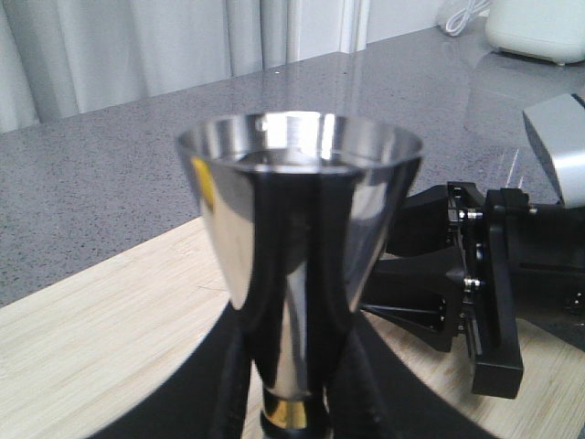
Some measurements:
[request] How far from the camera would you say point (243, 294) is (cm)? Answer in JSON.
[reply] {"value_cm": 8.2}
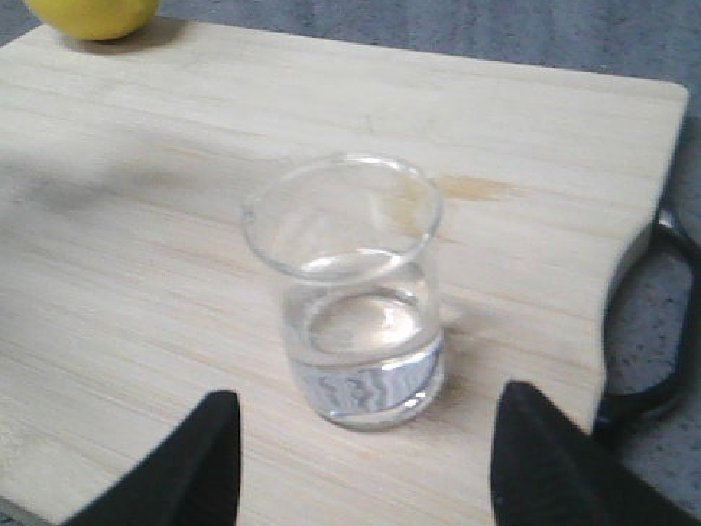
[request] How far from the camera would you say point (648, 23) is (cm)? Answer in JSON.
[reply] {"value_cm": 39.7}
